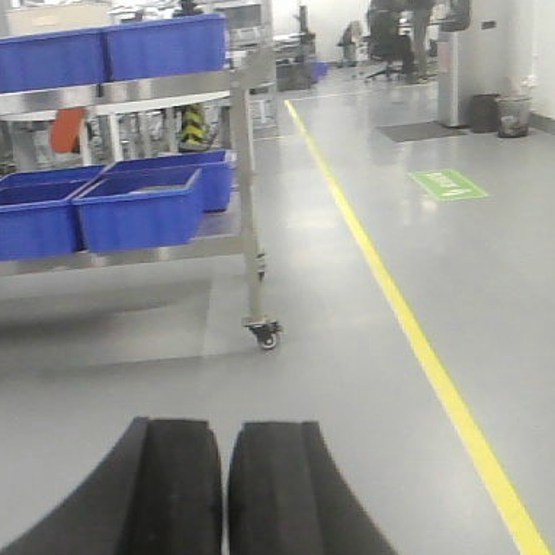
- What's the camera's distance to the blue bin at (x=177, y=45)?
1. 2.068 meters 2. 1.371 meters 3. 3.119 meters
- 1. 2.068 meters
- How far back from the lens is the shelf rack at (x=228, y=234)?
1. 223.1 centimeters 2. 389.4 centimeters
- 1. 223.1 centimeters
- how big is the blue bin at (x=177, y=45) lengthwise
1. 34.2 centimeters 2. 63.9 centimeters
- 1. 34.2 centimeters
